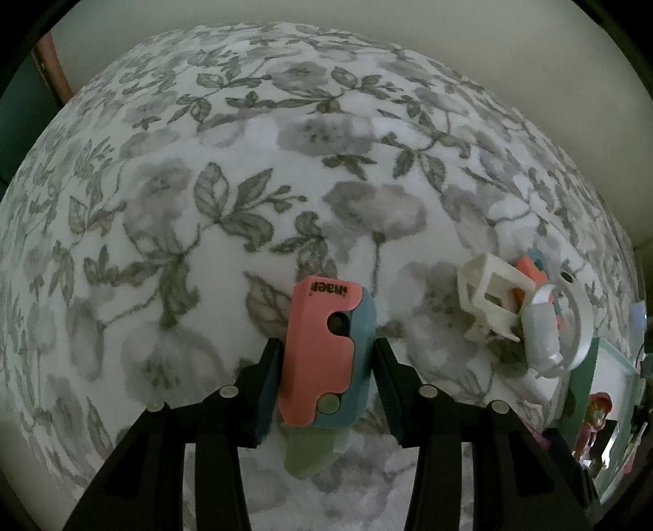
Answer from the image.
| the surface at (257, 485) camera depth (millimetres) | 94 |
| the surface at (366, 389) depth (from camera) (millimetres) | 99 |
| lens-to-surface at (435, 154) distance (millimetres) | 151 |
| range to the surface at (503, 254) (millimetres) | 146 |
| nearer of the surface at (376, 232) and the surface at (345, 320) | surface at (345, 320) |
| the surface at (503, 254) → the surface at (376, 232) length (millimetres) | 100 |
